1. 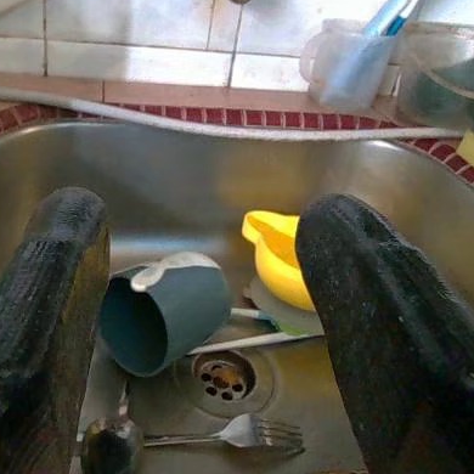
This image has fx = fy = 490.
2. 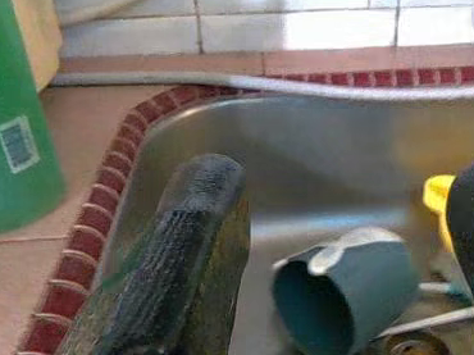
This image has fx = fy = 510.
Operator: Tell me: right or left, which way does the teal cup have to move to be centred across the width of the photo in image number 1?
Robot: right
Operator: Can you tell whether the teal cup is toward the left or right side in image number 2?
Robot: right
